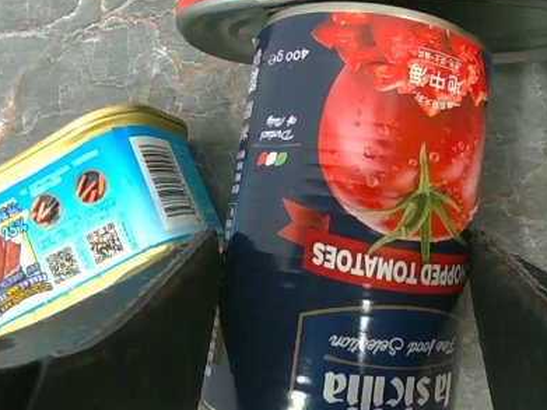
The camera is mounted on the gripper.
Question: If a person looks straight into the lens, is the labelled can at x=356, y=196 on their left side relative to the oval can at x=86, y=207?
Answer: yes

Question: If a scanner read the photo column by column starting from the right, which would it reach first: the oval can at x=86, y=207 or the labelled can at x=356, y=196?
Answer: the labelled can

